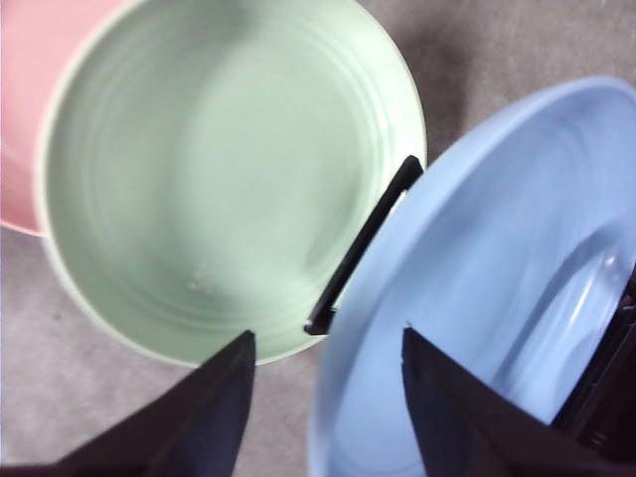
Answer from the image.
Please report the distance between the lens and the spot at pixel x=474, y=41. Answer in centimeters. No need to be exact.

~30 cm

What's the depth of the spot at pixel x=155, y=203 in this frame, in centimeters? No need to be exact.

~22 cm

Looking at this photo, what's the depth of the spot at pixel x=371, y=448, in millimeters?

~175 mm

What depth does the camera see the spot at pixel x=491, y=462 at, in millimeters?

~69 mm

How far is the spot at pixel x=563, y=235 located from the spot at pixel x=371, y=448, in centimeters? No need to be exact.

~13 cm

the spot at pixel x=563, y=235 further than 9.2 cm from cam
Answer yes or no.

yes

